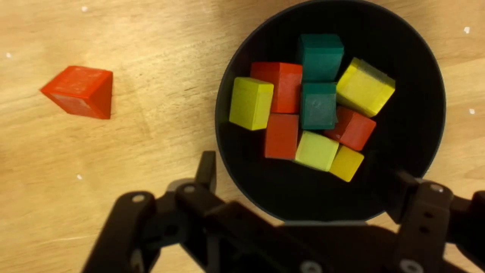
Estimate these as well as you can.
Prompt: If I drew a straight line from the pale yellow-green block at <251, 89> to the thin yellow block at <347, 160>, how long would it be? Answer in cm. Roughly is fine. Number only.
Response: 11

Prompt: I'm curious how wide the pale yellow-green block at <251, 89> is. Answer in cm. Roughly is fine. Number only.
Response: 3

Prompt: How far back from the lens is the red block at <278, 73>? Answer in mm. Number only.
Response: 219

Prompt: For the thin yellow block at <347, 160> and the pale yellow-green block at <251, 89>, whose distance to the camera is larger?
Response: thin yellow block

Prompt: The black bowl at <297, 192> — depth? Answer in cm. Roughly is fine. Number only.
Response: 26

